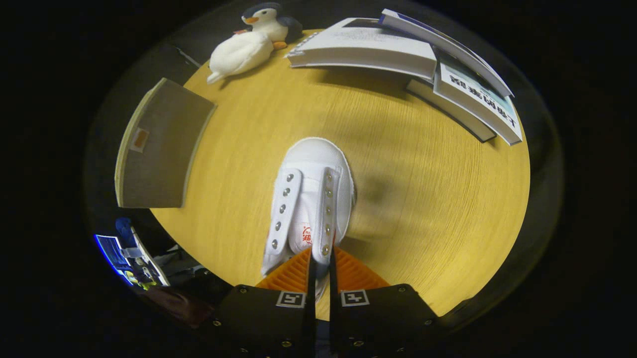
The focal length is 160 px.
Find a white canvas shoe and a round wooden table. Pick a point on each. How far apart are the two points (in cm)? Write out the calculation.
White canvas shoe: pixel (311, 191), depth ≈ 15.0 cm
Round wooden table: pixel (428, 209), depth ≈ 17.3 cm
Difference across the image ≈ 14.6 cm
Depth difference = 17.3 − 15.0 = 2.3 cm
Total distance = √(difference across the image² + depth difference²) = √(14.6² + 2.3²) = 14.8 cm
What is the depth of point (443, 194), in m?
0.170
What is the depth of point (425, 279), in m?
0.159
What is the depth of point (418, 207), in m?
0.176
